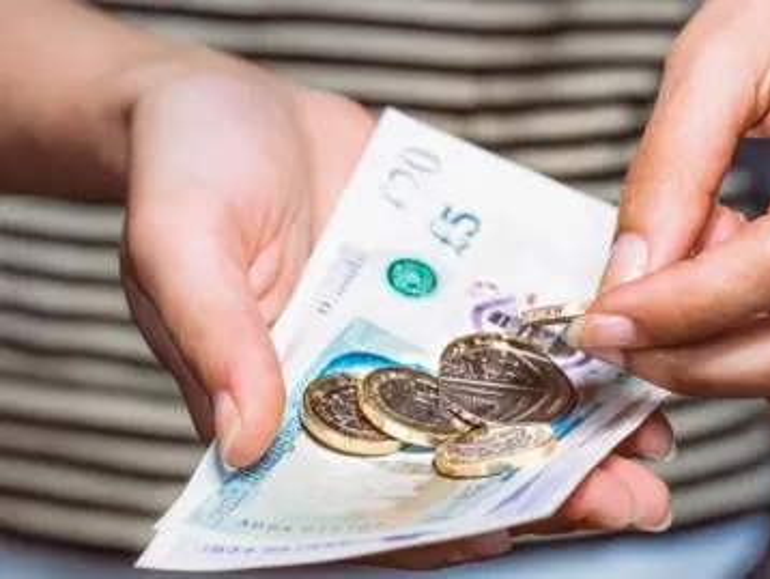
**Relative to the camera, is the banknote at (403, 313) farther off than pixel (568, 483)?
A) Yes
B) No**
A)

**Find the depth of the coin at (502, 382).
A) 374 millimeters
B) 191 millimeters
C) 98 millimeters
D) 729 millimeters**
A)

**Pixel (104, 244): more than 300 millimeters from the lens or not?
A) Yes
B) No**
A)

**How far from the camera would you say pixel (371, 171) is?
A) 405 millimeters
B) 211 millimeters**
A)

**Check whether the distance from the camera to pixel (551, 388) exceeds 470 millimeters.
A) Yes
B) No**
B)

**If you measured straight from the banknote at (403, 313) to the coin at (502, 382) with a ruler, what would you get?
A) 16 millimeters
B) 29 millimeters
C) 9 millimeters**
B)

